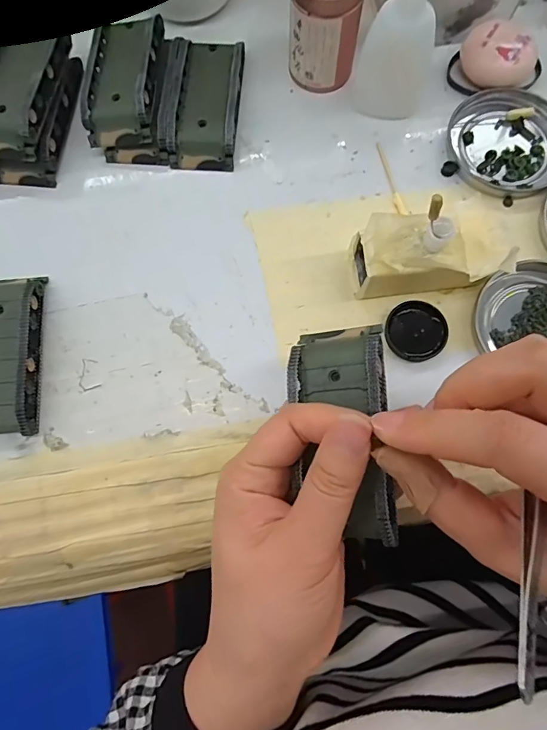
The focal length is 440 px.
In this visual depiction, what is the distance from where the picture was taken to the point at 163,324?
272 mm

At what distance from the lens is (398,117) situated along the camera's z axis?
30.2cm

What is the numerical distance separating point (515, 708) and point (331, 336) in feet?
0.587

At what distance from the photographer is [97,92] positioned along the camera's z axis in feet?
0.946

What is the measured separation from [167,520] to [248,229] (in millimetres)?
182

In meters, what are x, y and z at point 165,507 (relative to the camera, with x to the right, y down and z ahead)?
(-0.058, 0.076, 0.237)

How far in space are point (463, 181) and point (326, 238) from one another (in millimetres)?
99

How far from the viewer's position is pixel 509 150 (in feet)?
0.966

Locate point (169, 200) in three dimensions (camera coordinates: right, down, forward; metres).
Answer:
(-0.069, -0.109, 0.293)

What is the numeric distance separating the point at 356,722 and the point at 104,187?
32.9 cm

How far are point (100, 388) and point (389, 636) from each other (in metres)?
0.242

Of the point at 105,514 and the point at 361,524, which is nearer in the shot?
the point at 361,524

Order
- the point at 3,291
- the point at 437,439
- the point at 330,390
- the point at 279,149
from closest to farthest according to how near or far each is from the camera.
the point at 437,439 < the point at 330,390 < the point at 3,291 < the point at 279,149

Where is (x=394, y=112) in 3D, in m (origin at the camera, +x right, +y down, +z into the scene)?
(0.081, -0.169, 0.297)

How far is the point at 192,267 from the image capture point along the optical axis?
280mm

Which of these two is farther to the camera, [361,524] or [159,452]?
[159,452]

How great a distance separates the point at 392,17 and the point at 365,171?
8.1 cm

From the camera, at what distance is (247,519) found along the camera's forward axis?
7.14 inches

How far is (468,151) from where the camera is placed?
0.980 ft

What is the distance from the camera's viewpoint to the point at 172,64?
29.9 centimetres

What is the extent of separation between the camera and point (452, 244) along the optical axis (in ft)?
0.804

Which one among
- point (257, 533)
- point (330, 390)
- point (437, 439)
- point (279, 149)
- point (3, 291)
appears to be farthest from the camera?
point (279, 149)

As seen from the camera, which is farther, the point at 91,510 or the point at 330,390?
the point at 91,510
